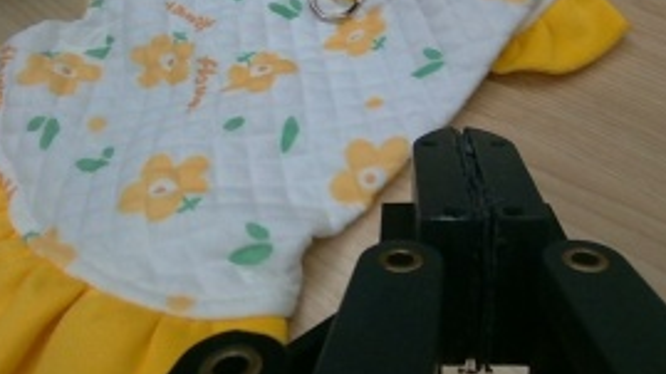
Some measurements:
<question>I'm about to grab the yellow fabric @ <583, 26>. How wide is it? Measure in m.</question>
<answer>0.026m</answer>
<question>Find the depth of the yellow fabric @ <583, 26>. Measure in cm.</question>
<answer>22.0cm</answer>
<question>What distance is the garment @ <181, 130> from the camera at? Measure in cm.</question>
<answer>19.9cm</answer>
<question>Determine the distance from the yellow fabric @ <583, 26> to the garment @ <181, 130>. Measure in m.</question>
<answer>0.163m</answer>
